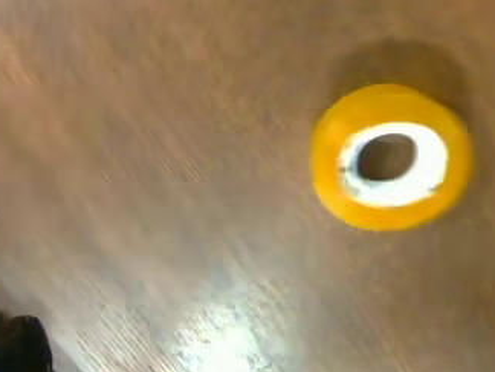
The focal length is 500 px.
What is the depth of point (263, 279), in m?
0.217
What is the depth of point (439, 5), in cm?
18.1
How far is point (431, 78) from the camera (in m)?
0.190
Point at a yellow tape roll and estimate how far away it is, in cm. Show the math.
Position in the image: (385, 109)
Edges: (312, 157), (472, 157)
Size in the image = 472 - 312 = 160 px
True size ≈ 5.9 cm
Depth = focal length · true size / size in the image = 500 · 5.9 / 160 = 18.4 cm
